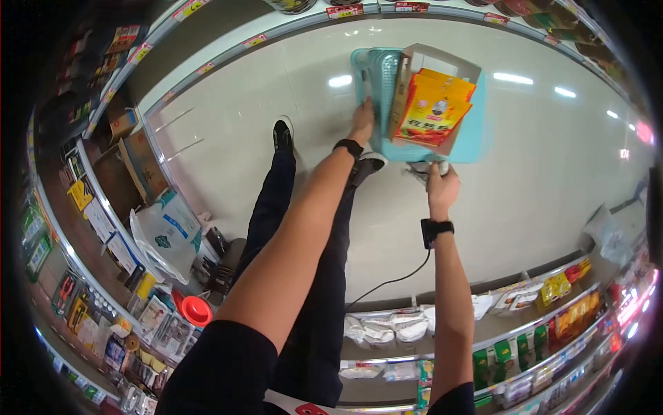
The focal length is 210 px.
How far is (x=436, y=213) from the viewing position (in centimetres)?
38.5

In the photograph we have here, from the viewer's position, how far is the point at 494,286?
139.0cm

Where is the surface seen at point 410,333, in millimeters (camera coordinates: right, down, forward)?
(563, 937, 1456)

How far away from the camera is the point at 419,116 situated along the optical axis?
363mm

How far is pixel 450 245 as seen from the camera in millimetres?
352

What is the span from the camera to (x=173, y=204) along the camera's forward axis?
2.757 ft

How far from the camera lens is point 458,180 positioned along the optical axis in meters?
0.405

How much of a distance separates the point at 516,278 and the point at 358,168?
200.8 cm

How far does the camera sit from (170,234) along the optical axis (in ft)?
2.473

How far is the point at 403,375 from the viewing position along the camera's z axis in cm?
121.7

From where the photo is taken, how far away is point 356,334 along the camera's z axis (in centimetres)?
153.9

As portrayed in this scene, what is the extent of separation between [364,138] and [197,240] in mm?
1001

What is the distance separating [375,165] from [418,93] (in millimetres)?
604

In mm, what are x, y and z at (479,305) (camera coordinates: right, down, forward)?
(1139, 731, 1351)

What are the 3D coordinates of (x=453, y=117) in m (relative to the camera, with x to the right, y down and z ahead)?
(0.227, -0.197, 0.347)
